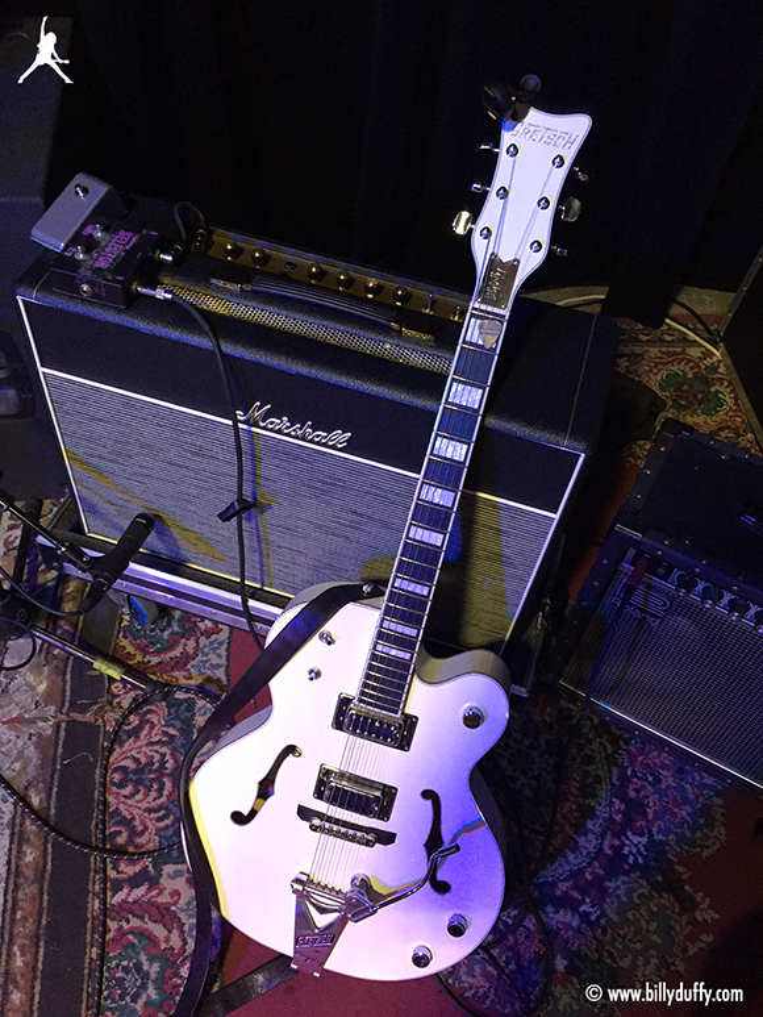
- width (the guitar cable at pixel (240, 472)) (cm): 0.7
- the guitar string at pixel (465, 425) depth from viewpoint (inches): 43.9
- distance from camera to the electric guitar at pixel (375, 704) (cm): 115.8
